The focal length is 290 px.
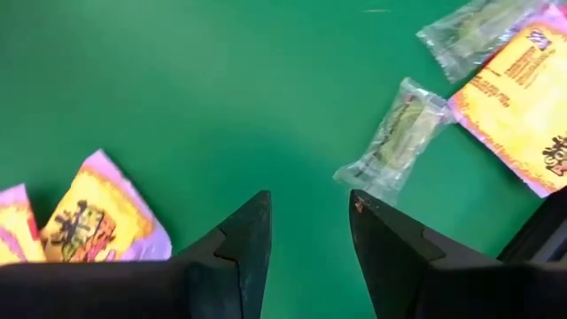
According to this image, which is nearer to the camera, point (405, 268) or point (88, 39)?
point (405, 268)

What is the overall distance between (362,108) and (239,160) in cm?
8.0

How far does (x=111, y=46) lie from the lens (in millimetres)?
165

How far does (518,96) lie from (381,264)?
0.151 meters

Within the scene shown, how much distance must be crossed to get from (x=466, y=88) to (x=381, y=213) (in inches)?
5.16

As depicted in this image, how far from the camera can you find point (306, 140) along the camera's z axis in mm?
171

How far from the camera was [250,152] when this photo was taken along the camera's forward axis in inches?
6.70

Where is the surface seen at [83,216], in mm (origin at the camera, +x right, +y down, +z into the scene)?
(-109, 31, 156)

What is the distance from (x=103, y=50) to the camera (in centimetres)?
16.5

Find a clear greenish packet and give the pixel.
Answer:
(398, 136)

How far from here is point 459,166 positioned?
17.6 centimetres

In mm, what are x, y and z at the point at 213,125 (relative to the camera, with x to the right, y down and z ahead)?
(-40, -20, 169)

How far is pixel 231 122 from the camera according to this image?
0.169 metres

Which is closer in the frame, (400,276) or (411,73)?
(400,276)

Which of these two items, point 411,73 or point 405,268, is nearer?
point 405,268

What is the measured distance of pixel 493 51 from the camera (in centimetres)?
16.8

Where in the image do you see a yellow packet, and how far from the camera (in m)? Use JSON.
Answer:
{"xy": [100, 211], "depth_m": 0.156}

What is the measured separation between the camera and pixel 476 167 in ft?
0.579
